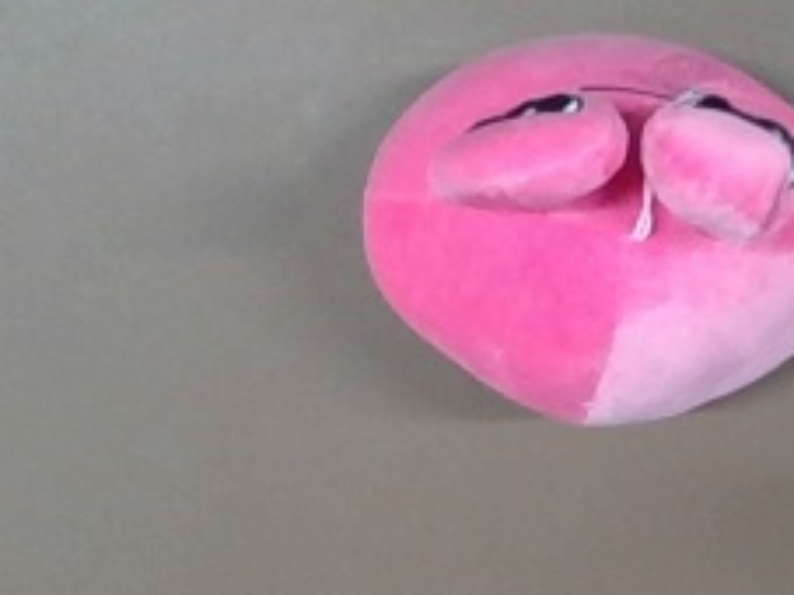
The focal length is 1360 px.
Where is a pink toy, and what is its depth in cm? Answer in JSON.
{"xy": [603, 215], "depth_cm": 42.8}
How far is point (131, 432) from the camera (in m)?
0.60
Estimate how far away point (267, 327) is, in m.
0.58
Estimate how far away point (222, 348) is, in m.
0.59
